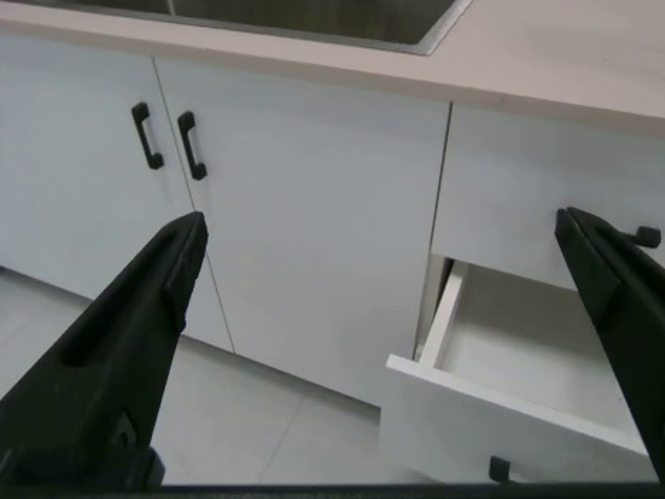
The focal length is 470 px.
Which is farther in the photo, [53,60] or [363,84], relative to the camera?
[53,60]

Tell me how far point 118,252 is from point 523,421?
0.784 m

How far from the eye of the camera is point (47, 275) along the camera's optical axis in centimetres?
110.6

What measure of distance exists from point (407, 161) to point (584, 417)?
1.407ft

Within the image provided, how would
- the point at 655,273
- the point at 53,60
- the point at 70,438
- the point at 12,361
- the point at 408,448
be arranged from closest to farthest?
the point at 70,438 → the point at 655,273 → the point at 408,448 → the point at 53,60 → the point at 12,361

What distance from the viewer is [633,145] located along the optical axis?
0.429m

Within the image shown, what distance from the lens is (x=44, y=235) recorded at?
0.998 metres

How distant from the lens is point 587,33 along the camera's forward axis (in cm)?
57.4

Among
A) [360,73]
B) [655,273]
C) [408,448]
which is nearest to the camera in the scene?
[655,273]

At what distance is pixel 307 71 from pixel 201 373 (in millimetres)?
779

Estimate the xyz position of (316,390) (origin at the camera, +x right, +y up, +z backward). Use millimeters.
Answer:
(-35, -310, -1014)

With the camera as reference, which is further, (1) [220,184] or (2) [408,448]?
(1) [220,184]

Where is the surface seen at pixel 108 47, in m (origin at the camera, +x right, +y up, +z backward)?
(-0.282, 0.255, -0.597)

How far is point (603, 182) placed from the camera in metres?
0.463

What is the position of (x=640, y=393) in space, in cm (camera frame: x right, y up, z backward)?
(6.4, -3.0, -9.2)

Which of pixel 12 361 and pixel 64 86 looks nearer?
pixel 64 86

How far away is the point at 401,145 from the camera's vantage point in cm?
52.9

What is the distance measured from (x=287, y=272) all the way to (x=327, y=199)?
0.175 m

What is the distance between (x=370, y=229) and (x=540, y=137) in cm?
24.6

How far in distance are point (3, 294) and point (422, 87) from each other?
1256mm

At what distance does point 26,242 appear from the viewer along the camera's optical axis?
1.049 m

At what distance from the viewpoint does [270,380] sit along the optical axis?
3.399 ft

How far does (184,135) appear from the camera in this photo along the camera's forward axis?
627mm
